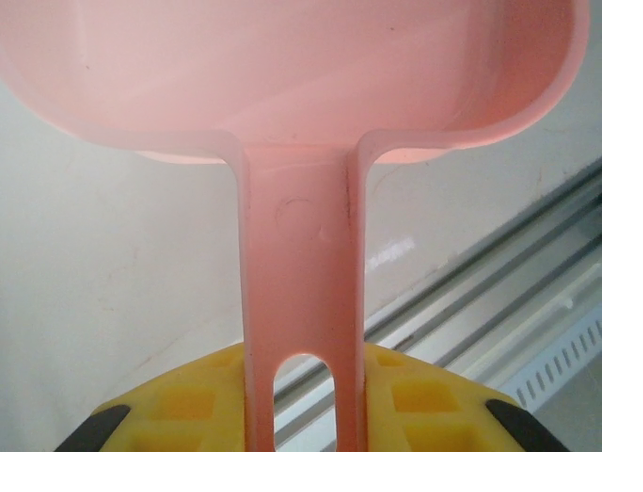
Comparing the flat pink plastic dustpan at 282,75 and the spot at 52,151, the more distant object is the spot at 52,151.
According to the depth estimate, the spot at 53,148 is 7.4 in from the camera.
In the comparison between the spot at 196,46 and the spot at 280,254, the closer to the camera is the spot at 280,254.
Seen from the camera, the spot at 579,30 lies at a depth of 3.3 in.
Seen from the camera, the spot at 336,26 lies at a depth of 4.4 in.
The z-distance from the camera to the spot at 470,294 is 10.7 in.
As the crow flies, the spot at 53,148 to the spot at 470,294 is 11.1 in.
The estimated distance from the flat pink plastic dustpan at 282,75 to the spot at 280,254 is 2.4 in.
